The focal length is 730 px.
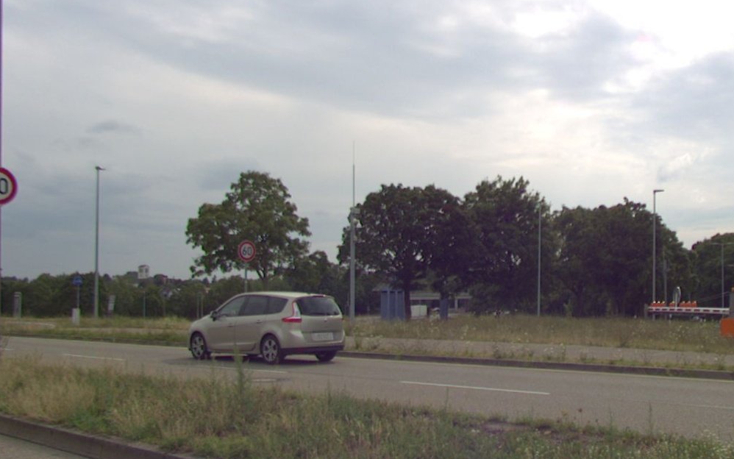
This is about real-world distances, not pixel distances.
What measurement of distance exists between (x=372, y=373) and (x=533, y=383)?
3217 mm

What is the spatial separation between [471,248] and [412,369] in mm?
42685

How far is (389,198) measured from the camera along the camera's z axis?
5519cm

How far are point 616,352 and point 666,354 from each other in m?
1.15

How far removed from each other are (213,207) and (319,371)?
41.4 m

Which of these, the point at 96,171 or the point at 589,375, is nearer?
the point at 589,375

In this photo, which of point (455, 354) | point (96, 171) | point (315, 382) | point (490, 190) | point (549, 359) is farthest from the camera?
point (490, 190)

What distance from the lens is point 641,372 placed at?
1333 cm

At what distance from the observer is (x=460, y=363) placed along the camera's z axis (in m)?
16.1

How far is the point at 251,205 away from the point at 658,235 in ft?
90.3

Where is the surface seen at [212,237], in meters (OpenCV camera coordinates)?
(-10.02, 0.58, 50.73)

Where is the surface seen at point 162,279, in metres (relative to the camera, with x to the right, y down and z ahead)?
(-13.04, 3.26, 49.74)

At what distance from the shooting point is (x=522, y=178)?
61926mm

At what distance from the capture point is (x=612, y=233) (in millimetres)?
48153

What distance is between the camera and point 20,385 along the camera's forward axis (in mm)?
9877

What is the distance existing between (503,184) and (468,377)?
49301mm

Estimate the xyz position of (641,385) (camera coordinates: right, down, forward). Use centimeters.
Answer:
(426, 234, 1082)

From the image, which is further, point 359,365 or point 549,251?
point 549,251

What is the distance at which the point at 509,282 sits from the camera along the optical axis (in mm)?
63449

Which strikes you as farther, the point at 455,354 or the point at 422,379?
the point at 455,354

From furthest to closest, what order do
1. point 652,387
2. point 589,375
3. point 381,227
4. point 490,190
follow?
1. point 490,190
2. point 381,227
3. point 589,375
4. point 652,387

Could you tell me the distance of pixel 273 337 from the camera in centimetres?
1664

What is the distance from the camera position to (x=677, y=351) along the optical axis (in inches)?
660
